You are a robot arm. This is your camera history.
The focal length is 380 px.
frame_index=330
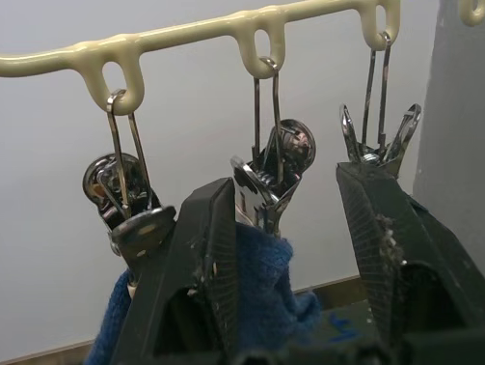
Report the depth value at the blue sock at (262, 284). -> 11.2 centimetres
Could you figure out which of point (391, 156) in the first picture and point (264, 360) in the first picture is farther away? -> point (391, 156) in the first picture
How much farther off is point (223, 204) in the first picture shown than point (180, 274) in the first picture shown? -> 2.9 centimetres
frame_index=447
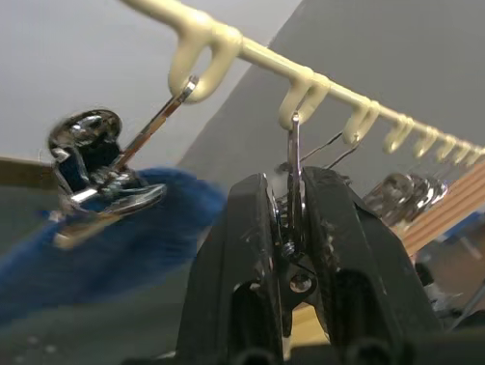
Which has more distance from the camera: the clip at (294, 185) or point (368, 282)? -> the clip at (294, 185)
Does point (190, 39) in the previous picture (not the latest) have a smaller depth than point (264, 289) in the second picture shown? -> no
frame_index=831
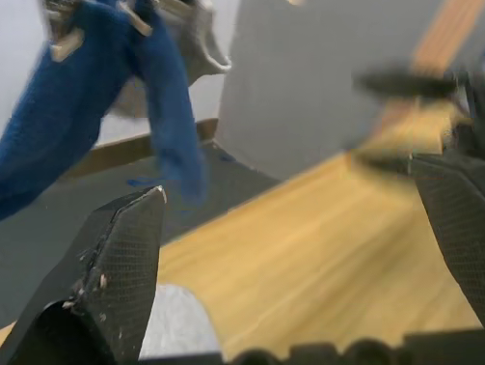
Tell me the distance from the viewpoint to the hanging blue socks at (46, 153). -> 22.6 centimetres
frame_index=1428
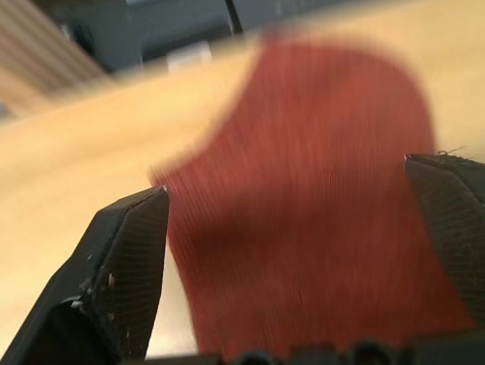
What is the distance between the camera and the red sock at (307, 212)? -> 10.7 centimetres
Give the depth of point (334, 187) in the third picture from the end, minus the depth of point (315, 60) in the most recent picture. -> -3.1 centimetres
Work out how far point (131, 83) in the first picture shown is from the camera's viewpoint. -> 10.4 centimetres
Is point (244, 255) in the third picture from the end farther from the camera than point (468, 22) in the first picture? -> no
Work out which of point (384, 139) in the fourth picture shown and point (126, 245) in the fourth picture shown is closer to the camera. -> point (126, 245) in the fourth picture shown
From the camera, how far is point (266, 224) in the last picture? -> 10.9 centimetres
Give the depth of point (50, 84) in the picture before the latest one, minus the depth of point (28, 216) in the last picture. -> 5.4 centimetres
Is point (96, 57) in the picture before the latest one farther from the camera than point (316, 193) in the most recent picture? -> yes
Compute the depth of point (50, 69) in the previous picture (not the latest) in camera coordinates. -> 19.5 centimetres
